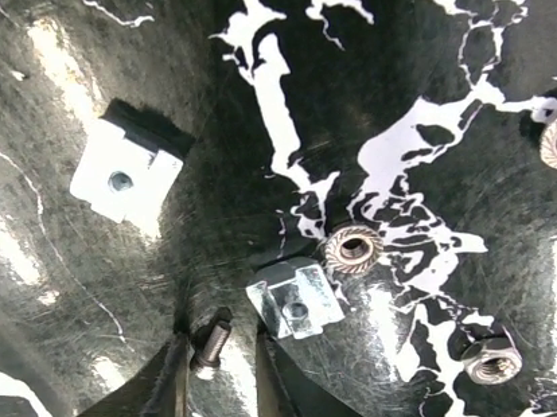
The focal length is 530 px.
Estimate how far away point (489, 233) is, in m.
0.123
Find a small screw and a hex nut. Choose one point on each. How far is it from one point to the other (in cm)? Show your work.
Small screw: pixel (207, 358), depth ≈ 15.4 cm
Hex nut: pixel (491, 361), depth ≈ 14.8 cm
Gap across the image ≈ 8.0 cm
Depth gap = 15.4 - 14.8 = 0.6 cm
Total distance = sqrt(gap across the image^2 + depth gap^2) = sqrt(8.0^2 + 0.6^2) = 8.0 cm
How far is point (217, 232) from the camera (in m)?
0.127
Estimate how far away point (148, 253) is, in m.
0.132
